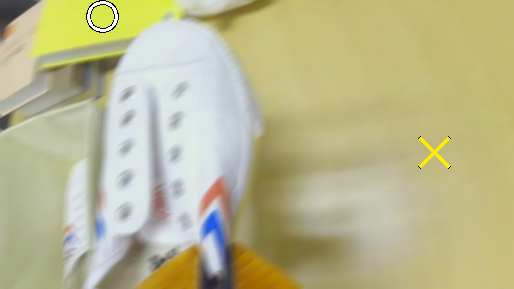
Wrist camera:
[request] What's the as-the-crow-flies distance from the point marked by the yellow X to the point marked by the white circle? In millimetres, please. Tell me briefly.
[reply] Close to 535 mm.
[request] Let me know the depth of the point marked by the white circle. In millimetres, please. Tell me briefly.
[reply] The point marked by the white circle sits about 409 mm away.
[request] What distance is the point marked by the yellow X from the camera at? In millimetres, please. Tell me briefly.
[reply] It's 308 mm away.
